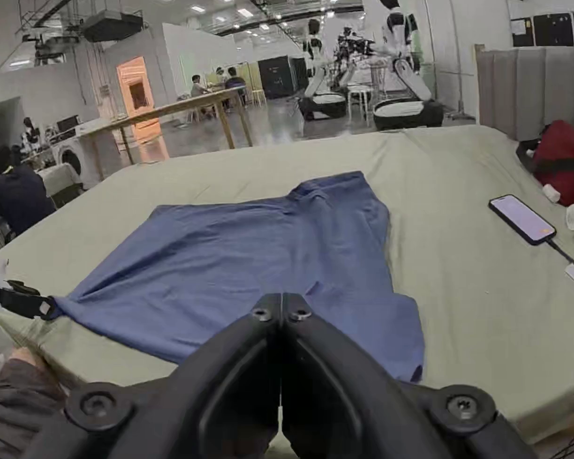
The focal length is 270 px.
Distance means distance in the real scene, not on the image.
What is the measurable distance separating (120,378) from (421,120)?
8.812 ft

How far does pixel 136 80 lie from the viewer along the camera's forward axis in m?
6.067

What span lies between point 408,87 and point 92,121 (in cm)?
341.5

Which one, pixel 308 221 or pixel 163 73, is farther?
pixel 163 73

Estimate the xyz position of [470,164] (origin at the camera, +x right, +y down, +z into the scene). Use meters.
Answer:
(0.541, -0.168, 0.645)

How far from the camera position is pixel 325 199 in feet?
1.845

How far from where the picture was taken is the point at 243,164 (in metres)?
1.009

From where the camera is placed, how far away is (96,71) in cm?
553.4

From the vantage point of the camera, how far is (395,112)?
2217 millimetres

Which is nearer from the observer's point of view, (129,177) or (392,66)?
(129,177)

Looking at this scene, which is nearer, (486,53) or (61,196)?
(486,53)

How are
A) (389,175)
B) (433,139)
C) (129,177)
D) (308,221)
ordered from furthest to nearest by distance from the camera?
1. (129,177)
2. (433,139)
3. (389,175)
4. (308,221)

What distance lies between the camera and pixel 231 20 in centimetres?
645.5

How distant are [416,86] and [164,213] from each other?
8.292 ft

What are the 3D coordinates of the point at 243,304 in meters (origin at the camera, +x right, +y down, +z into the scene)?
(-0.065, 0.114, 0.394)

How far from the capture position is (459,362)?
0.248m

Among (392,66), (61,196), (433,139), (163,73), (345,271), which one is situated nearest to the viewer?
(345,271)

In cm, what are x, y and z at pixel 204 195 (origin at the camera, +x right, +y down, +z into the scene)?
(-25.5, -10.2, 79.3)

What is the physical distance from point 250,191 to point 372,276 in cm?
48.4

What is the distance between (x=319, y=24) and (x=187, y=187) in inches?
145.95

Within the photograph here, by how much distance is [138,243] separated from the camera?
0.586 m

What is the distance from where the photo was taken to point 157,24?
5090 millimetres

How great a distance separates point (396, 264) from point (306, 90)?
384.8 centimetres
